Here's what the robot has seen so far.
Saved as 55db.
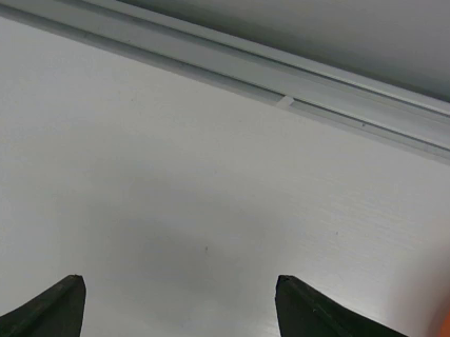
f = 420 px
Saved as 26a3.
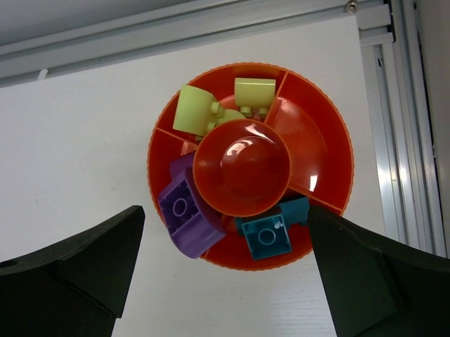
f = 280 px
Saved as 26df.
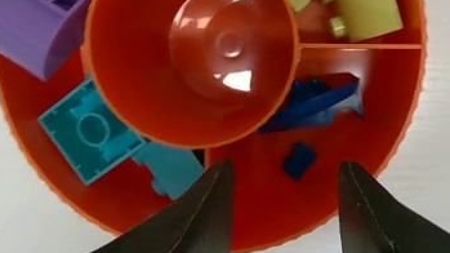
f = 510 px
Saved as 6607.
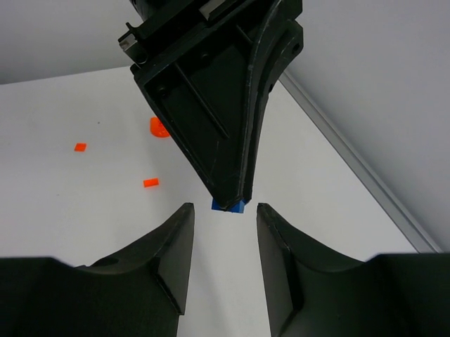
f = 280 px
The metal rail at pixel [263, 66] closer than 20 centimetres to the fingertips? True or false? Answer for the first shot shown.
false

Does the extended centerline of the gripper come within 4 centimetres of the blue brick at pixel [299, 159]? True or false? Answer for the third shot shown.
false

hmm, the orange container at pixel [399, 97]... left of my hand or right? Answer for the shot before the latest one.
right

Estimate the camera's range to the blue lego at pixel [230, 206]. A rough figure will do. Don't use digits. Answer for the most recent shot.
fourteen centimetres

